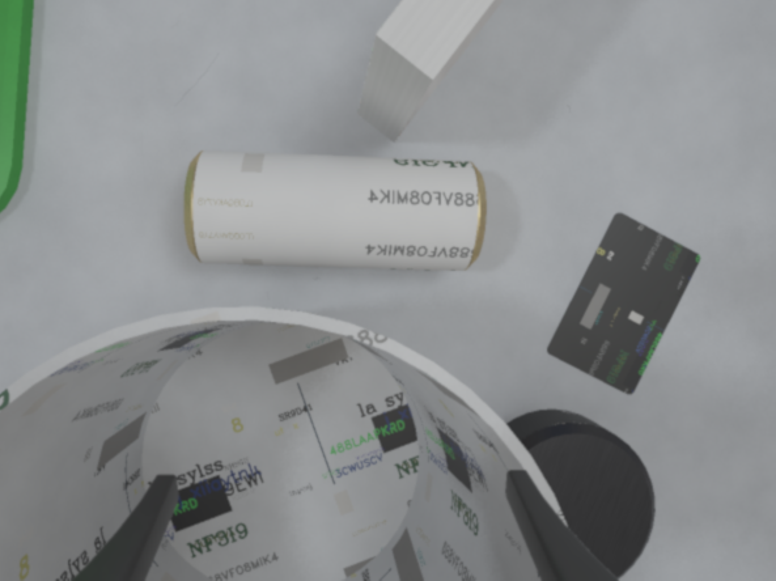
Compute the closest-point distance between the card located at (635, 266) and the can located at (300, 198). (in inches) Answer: about 2.6 inches
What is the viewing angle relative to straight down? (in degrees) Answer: about 7°
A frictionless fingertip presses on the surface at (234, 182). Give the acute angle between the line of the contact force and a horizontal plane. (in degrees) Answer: about 70°
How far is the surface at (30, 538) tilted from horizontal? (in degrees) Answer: about 84°
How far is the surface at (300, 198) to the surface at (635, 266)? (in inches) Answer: about 7.4 inches
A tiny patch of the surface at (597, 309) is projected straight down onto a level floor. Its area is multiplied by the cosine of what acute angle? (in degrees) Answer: about 0°
